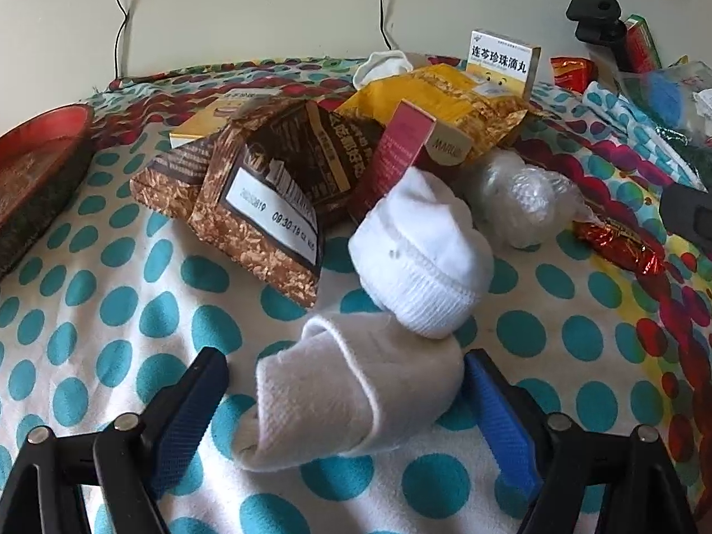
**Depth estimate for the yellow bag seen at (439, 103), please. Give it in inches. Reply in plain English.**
From the lens, the yellow bag seen at (439, 103) is about 7.4 inches away.

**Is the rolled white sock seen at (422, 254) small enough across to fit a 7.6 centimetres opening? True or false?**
true

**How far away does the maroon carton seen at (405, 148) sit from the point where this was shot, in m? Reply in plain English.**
The distance from the camera to the maroon carton seen at (405, 148) is 0.142 metres.

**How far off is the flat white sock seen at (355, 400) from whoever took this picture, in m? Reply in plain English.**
The camera is separated from the flat white sock seen at (355, 400) by 0.088 metres.

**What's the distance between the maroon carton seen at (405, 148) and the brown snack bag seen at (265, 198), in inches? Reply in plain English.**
Measured in 3D, the distance from the maroon carton seen at (405, 148) to the brown snack bag seen at (265, 198) is 2.5 inches.

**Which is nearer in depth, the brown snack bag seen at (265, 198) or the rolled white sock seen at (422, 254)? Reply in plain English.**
Looking at the brown snack bag seen at (265, 198) and the rolled white sock seen at (422, 254), the camera sits closer to the rolled white sock.

